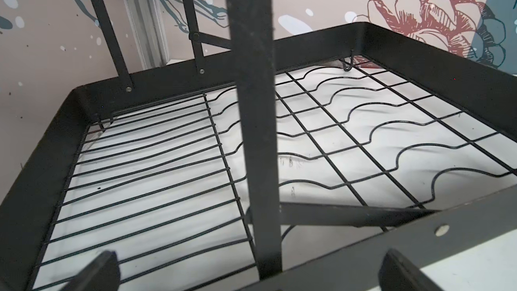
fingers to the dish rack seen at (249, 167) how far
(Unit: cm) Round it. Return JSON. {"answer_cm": 3}
